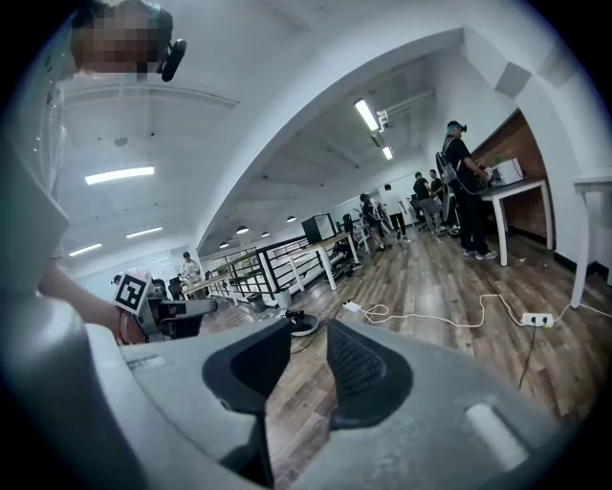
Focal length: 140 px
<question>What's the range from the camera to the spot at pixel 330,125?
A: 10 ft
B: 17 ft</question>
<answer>A</answer>
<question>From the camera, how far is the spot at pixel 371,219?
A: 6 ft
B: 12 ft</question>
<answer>B</answer>
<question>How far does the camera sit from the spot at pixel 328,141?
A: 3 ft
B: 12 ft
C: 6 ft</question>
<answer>B</answer>
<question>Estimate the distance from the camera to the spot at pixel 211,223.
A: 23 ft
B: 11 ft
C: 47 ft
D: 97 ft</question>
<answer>B</answer>
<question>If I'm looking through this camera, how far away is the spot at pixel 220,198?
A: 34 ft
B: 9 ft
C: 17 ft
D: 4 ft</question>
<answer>B</answer>
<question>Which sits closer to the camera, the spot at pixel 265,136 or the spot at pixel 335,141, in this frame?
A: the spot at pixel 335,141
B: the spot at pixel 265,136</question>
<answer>B</answer>
